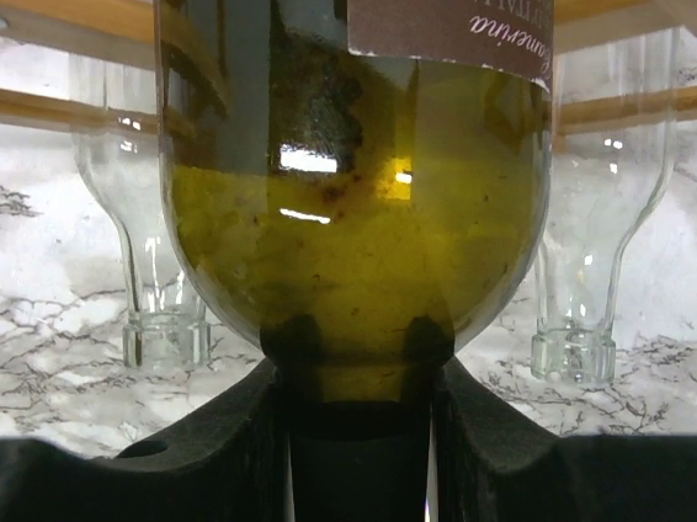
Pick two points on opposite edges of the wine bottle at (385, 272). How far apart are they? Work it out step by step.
Real span ≈ 6.6 cm
Endpoints: (190, 272), (525, 272)
Span in the image = 525 − 190 = 335 px
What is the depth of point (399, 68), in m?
0.083
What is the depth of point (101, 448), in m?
0.265
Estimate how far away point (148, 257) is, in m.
0.185
